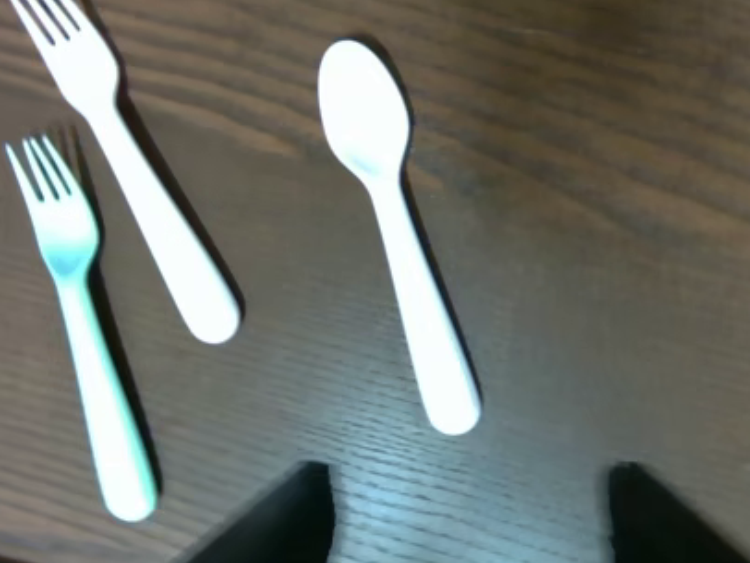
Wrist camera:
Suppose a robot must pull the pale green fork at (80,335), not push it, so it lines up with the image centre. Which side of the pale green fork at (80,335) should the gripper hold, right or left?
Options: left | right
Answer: right
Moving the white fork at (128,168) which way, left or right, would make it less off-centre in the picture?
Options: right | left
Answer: right
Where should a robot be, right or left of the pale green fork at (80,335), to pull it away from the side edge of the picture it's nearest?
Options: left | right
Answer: right
